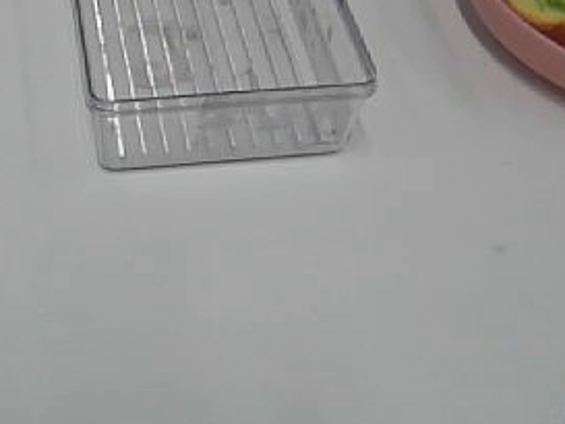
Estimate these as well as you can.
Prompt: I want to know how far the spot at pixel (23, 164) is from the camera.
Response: 46.7 cm

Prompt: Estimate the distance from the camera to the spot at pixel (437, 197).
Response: 49.1 cm

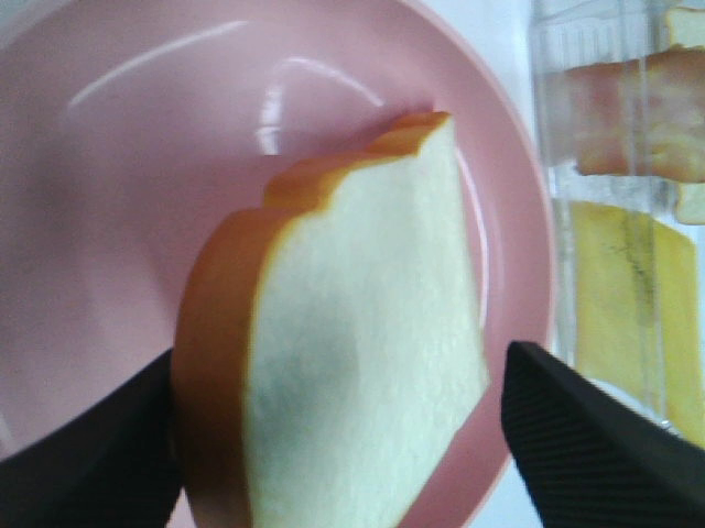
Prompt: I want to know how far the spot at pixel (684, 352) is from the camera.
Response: 19.9 cm

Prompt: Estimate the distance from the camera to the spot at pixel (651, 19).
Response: 26.5 cm

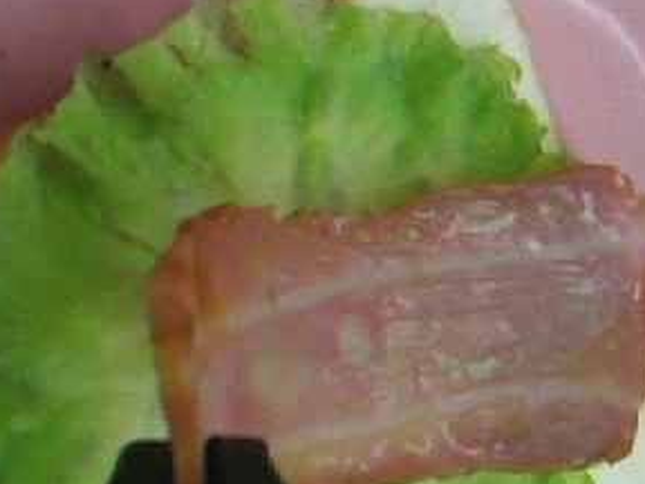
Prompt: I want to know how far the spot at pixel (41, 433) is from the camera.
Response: 16.3 cm

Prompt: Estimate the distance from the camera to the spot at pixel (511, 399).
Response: 15.3 cm

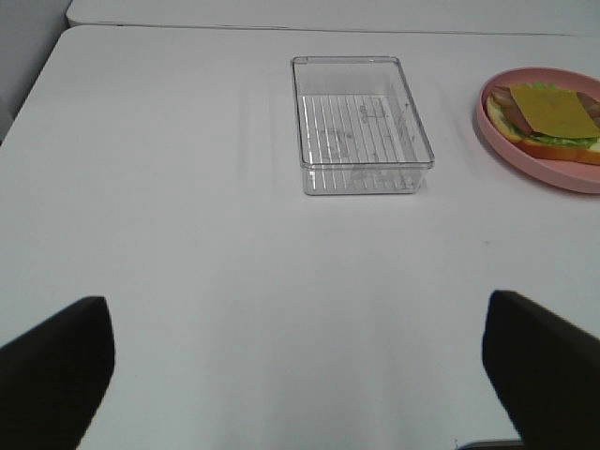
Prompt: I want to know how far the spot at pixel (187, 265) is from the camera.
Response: 41.5 cm

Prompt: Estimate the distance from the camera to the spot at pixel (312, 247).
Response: 43.6 cm

